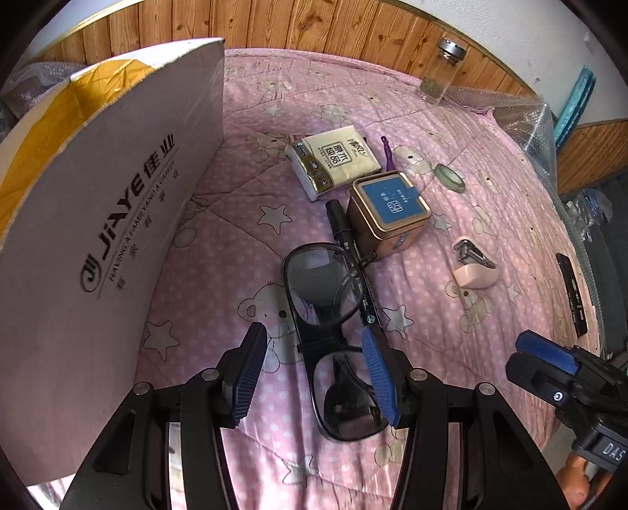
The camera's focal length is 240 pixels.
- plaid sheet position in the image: Not in this picture
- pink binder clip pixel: Not in the image
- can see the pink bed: Yes
